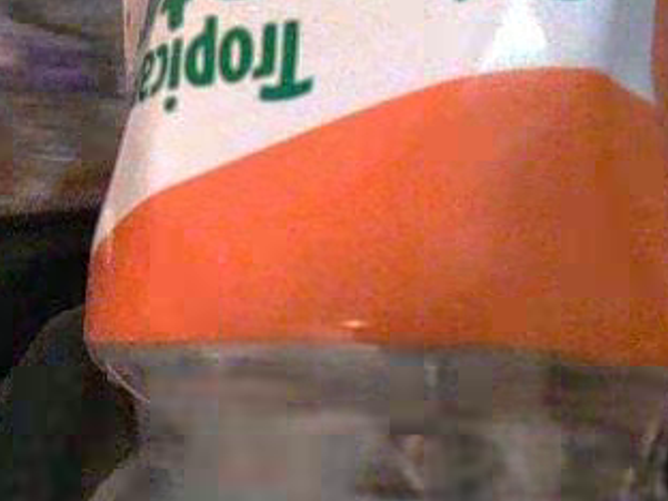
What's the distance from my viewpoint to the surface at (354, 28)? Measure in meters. roughly 0.064 m
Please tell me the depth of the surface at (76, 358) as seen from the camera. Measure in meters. roughly 0.077 m
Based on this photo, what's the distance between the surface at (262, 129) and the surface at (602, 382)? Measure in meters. roughly 0.031 m
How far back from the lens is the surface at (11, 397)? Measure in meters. roughly 0.073 m
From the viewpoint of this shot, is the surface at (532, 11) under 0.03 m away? no
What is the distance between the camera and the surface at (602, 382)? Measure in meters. roughly 0.064 m
